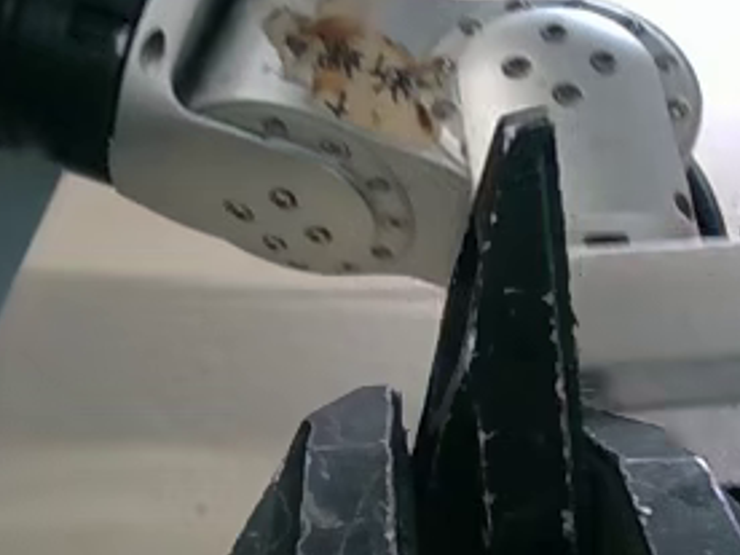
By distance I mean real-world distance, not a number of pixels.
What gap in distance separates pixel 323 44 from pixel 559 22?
47 mm

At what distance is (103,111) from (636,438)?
0.156 metres

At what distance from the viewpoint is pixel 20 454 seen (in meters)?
0.258

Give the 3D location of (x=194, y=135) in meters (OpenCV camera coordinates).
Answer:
(-0.034, -0.028, 0.211)

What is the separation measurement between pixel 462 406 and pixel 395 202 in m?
0.137

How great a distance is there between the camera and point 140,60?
20.8 cm

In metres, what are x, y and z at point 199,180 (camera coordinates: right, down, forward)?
(-0.035, -0.020, 0.220)

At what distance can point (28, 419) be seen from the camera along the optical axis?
268mm

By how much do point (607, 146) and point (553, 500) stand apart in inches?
5.10

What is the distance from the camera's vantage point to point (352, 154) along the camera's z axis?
208 millimetres

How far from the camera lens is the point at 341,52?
209 mm

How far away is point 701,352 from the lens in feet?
0.390

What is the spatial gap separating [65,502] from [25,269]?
98 mm

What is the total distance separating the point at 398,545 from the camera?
6.8 cm

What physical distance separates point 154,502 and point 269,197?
0.080m

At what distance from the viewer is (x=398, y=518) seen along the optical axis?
0.233 ft

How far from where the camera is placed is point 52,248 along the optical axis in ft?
1.077

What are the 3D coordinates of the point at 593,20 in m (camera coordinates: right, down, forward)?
(0.046, -0.052, 0.212)
